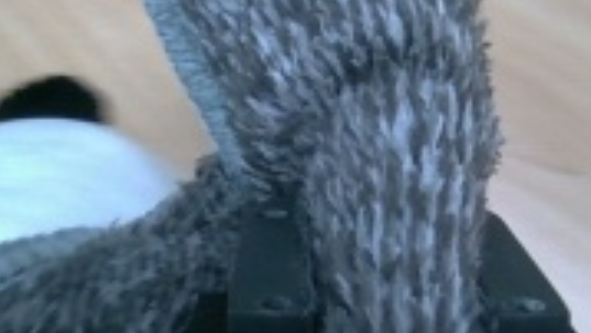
### Which is further into the scene, the spot at (90, 215) or the spot at (153, 47)?
spot at (153, 47)

### Which of the spot at (470, 288) and the spot at (110, 1) is at the greater distance from the camera?
spot at (110, 1)

### Where along the depth axis is the spot at (28, 24), counting from the camera, in cm? Digits only.
30.4

### Please report the distance between the lens and the spot at (285, 248). Give it in cm. Digits only.
8.7

